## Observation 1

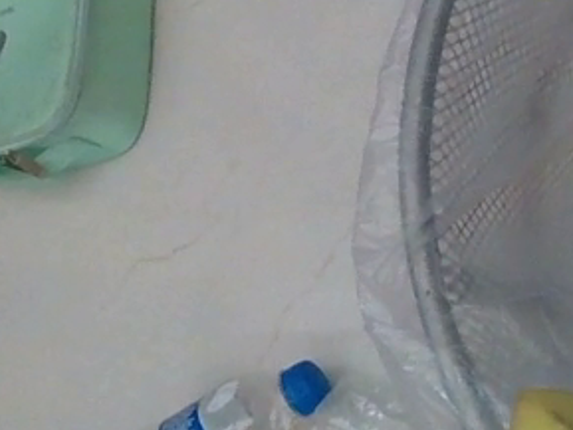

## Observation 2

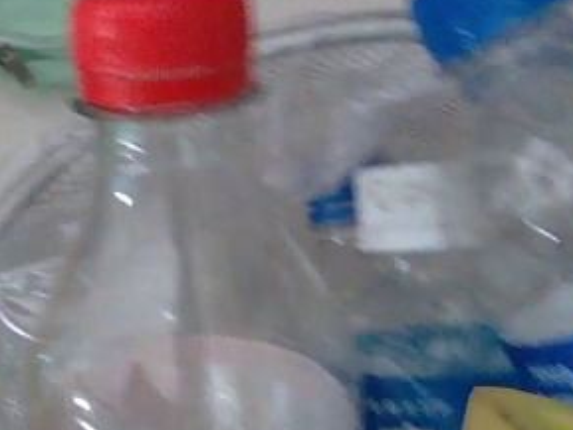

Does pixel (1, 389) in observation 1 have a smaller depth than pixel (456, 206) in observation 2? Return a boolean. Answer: false
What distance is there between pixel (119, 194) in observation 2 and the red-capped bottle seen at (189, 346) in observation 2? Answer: 2.8 cm
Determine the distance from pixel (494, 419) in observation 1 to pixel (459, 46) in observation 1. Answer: 8.7 cm
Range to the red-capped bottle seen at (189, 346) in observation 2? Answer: 13.2 cm
